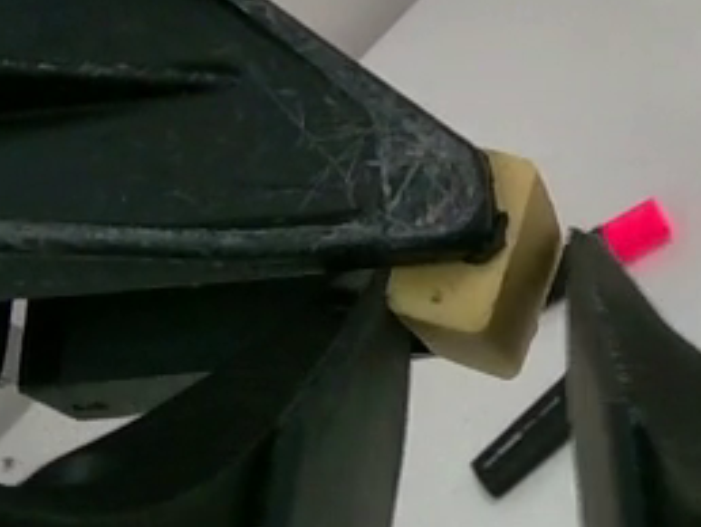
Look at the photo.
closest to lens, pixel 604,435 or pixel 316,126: pixel 604,435
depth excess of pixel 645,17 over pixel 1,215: 52 centimetres
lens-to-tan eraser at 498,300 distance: 12 centimetres
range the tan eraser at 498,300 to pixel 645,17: 58 centimetres
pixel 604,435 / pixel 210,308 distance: 9 centimetres
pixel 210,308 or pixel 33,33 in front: pixel 33,33
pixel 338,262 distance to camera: 12 centimetres
